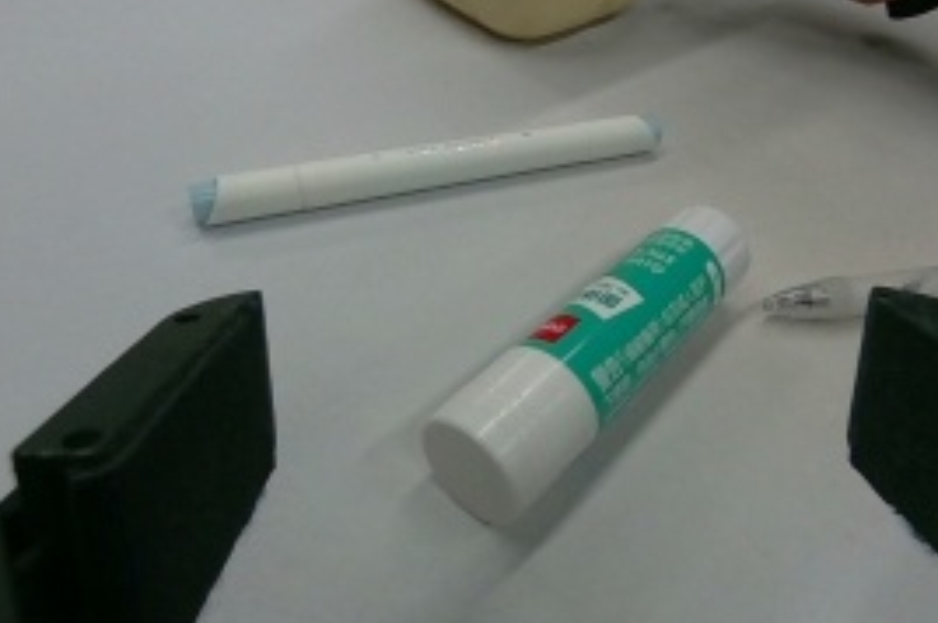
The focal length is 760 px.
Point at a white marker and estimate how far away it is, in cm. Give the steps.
Pixel: (432, 169)
Endpoints: (195, 204), (658, 134)
Span in pixels = sqrt((658 - 195)**2 + (204 - 134)**2) = 468 px
True span ~ 14.3 cm
Depth = focal length * true span / span in pixels = 760 * 14.3 / 468 = 23.2 cm
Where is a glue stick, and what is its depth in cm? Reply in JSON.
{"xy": [586, 365], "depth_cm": 15.6}
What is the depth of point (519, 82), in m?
0.282
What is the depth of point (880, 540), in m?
0.163
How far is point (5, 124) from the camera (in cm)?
22.9
